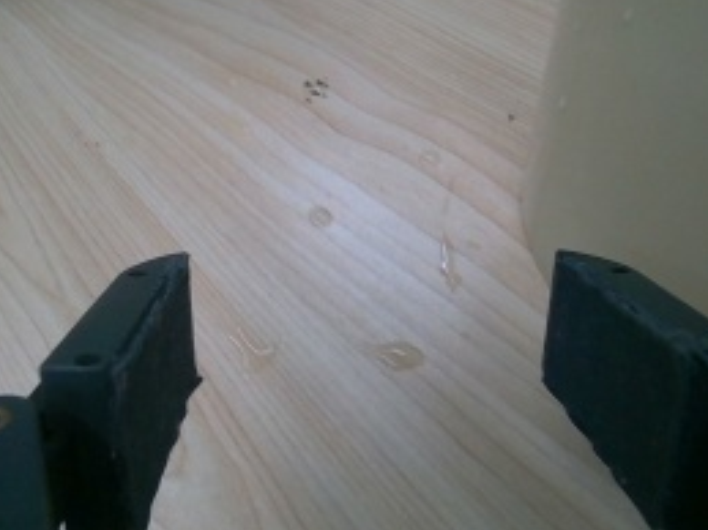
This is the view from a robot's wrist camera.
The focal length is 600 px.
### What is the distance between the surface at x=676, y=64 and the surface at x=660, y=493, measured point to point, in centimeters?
about 7.4 centimeters

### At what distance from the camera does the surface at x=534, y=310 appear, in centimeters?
about 17.2 centimeters

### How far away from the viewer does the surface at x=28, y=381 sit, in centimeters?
about 15.9 centimeters

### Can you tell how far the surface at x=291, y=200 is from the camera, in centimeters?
about 19.4 centimeters

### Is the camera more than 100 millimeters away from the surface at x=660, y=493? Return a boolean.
false

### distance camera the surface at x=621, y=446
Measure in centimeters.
about 8.1 centimeters

